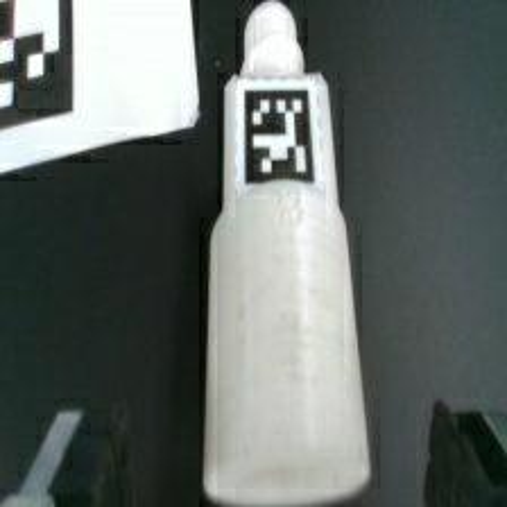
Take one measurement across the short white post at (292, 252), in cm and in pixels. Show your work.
True size ≈ 3.7 cm
Opposite edges: (211, 252), (347, 252)
Apparent size = 347 − 211 = 136 px
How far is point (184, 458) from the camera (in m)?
0.119
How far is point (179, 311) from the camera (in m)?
0.128
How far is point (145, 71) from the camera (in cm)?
14.4
